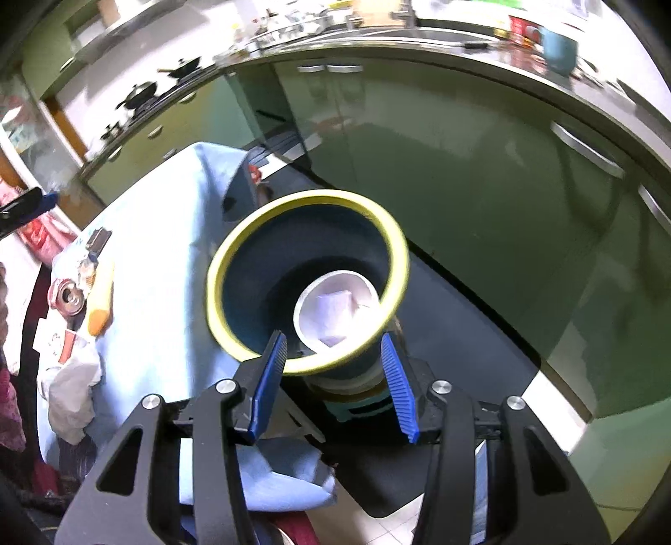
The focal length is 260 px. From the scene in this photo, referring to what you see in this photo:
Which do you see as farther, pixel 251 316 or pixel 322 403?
pixel 322 403

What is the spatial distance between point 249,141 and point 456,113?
181.2cm

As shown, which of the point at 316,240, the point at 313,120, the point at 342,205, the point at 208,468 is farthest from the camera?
the point at 313,120

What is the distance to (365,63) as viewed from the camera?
19.01 inches

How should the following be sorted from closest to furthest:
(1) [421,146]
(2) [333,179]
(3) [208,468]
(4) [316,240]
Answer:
(3) [208,468]
(4) [316,240]
(1) [421,146]
(2) [333,179]

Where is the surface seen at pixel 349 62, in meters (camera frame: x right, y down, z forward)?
(0.045, -0.570, 0.518)

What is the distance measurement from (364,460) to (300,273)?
2.183 feet

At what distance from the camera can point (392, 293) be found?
0.229 m

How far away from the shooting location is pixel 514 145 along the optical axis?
34.3 centimetres

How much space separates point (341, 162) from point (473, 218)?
2.021 ft

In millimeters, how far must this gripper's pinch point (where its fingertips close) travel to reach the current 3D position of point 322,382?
360

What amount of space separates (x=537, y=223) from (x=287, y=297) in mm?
514

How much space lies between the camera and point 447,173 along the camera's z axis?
56.0 cm

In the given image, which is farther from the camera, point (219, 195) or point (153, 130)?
point (153, 130)

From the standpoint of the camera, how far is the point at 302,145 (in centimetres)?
119.3

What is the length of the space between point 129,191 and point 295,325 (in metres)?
0.469

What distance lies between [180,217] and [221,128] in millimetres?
1725

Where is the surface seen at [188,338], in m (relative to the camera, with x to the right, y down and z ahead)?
(-0.136, 0.060, 0.210)

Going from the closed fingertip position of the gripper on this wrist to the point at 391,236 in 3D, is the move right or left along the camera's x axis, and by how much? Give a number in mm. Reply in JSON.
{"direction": "right", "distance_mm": 61}

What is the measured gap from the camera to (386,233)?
10.73 inches

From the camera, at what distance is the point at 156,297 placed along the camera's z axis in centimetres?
24.2

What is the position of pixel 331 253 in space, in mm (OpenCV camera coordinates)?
(-3, -31, 383)

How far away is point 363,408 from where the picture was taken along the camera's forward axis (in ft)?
2.127

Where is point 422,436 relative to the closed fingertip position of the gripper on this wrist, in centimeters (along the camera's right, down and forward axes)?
(2.5, 1.1, -6.8)

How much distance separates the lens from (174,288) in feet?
0.792

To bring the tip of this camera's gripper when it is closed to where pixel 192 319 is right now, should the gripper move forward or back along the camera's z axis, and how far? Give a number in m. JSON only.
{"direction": "forward", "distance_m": 0.098}

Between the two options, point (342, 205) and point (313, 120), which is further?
point (313, 120)
